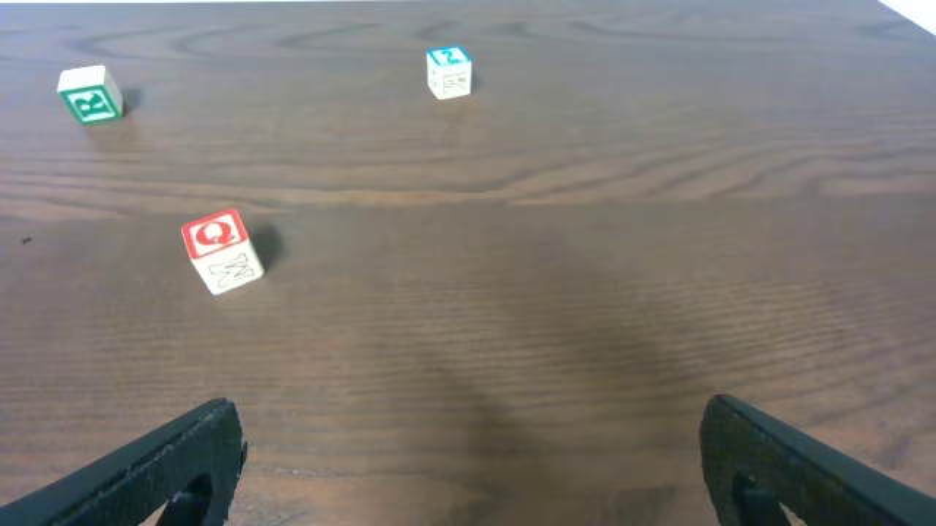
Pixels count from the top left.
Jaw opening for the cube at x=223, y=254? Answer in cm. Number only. 3
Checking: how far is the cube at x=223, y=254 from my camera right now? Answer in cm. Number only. 25
